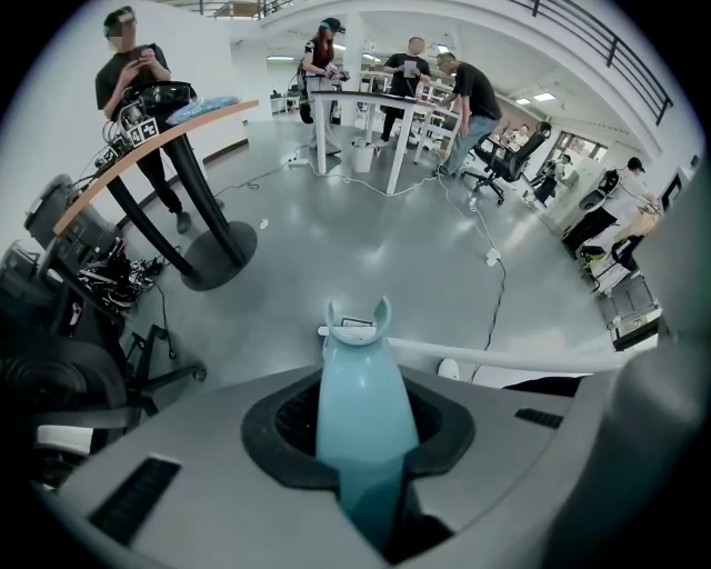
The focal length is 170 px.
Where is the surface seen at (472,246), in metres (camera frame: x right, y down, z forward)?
(0.944, -0.290, 1.177)

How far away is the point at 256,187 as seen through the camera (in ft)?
4.532

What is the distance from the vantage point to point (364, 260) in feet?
3.233

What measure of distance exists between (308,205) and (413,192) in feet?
3.395

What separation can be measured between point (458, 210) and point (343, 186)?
45.19 inches

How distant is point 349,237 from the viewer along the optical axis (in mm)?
1080

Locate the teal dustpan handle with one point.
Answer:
(362, 383)

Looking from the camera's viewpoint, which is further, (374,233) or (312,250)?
(374,233)

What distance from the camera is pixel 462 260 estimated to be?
107.5cm

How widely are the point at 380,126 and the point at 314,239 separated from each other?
4068 millimetres

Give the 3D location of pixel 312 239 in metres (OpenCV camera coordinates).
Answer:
(-0.272, -0.274, 1.041)

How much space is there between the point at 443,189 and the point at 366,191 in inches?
39.12

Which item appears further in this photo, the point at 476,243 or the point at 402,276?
the point at 476,243

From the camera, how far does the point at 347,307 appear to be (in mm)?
819

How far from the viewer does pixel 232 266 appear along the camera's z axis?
88.4 cm

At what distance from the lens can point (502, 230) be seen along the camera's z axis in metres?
1.397

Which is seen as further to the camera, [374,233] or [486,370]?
[374,233]

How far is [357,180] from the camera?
5.020 feet
